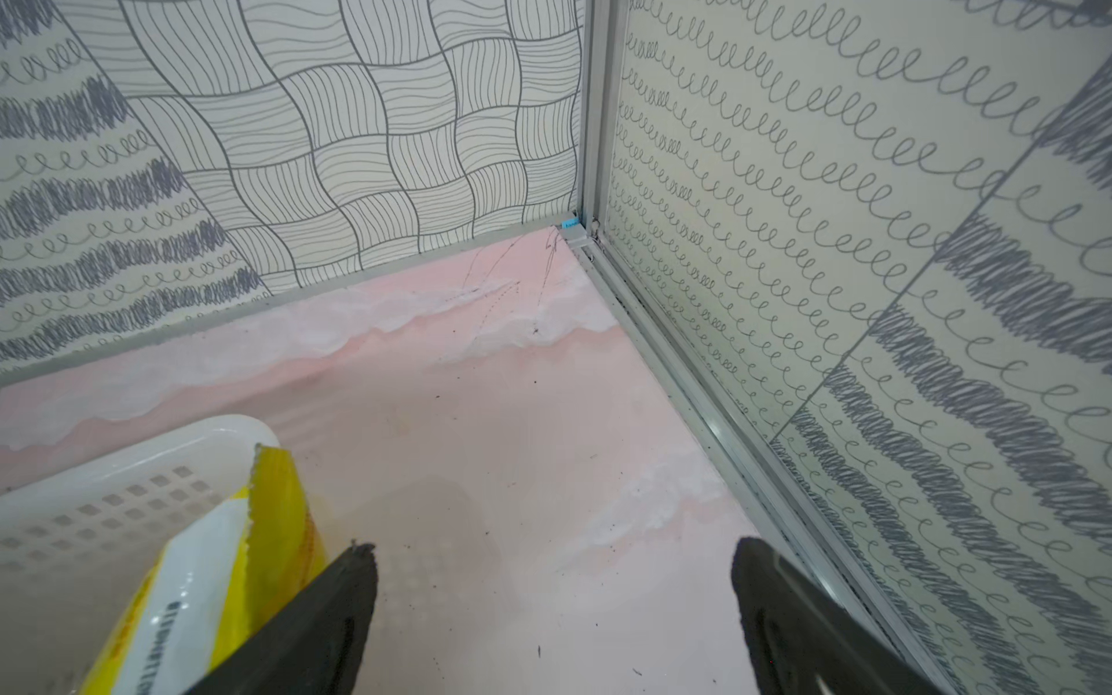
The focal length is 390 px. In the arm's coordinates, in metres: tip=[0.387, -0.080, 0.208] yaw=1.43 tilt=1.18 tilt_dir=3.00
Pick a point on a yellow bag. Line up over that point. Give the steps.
Yellow bag: at (240, 554)
Where the gripper would land: (555, 647)
Offset right in the image ≈ -0.081 m
Offset up in the image ≈ 0.002 m
Image right, in the arm's axes = (cos(yaw), sin(yaw)) = (cos(1.43), sin(1.43)) = (0.140, 0.990)
Image up, in the arm's axes = (-sin(yaw), cos(yaw)) = (-0.990, 0.140)
Move = offset right · image right + offset up · image up = -0.081 · (0.140, 0.990) + 0.002 · (-0.990, 0.140) = (-0.013, -0.080) m
Target = tip + move = (0.387, -0.080) + (-0.013, -0.080) = (0.374, -0.160) m
Length of the move = √((-0.013)² + (-0.080)²) = 0.081 m
Lined up already (within 0.02 m)? 0.081 ≥ 0.02, so no
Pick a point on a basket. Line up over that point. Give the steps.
Basket: at (121, 476)
Where the gripper would land: (555, 647)
Offset right in the image ≈ -0.220 m
Offset up in the image ≈ 0.055 m
Image right, in the arm's axes = (cos(yaw), sin(yaw)) = (cos(1.43), sin(1.43)) = (0.140, 0.990)
Image up, in the arm's axes = (-sin(yaw), cos(yaw)) = (-0.990, 0.140)
Move = offset right · image right + offset up · image up = -0.220 · (0.140, 0.990) + 0.055 · (-0.990, 0.140) = (-0.085, -0.210) m
Target = tip + move = (0.387, -0.080) + (-0.085, -0.210) = (0.302, -0.290) m
Length of the move = √((-0.085)² + (-0.210)²) = 0.227 m
Lined up already (within 0.02 m)? 0.227 ≥ 0.02, so no
